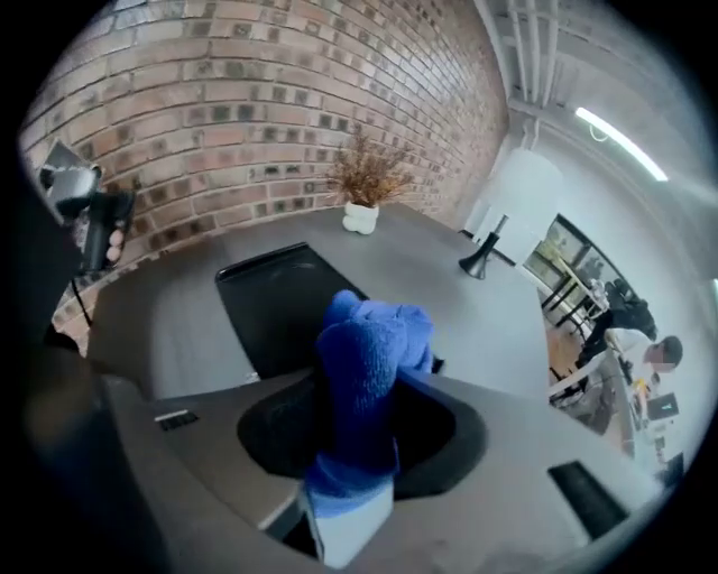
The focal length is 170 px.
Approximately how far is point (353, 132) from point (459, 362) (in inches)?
31.79

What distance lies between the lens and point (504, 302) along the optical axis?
1.300 ft

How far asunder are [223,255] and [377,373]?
40.3cm

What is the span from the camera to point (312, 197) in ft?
2.030

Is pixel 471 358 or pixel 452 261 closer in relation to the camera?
pixel 471 358

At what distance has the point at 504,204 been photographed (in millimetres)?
290

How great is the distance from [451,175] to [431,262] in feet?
4.806

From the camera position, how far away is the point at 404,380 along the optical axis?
80mm

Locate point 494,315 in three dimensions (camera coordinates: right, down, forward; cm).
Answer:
(32.6, 7.6, 34.4)

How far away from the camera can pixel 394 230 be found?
1.835 feet

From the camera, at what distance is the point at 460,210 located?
7.091 ft

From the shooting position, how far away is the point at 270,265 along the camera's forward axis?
21.0 centimetres

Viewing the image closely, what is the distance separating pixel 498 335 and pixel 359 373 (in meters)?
0.381

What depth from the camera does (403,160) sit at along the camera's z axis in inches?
31.99

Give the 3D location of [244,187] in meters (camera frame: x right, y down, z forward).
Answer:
(-0.358, -0.300, 0.421)

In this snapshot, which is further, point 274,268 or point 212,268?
point 212,268

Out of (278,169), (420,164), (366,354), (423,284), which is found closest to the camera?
(366,354)

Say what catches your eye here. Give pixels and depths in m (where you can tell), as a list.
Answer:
- bunched blue terry cloth [365,376]: 0.077 m
- tray [275,302]
